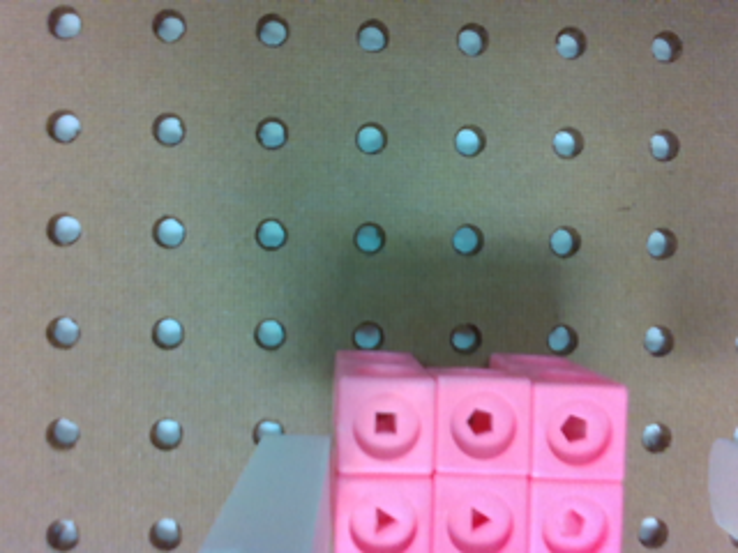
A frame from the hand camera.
The point at (324, 153) is how far from the camera? 7.1 inches
Tell me the distance from the camera to the point at (630, 489). 7.4 inches
Does the camera see the point at (568, 91) at a greater distance than the point at (434, 496)? yes
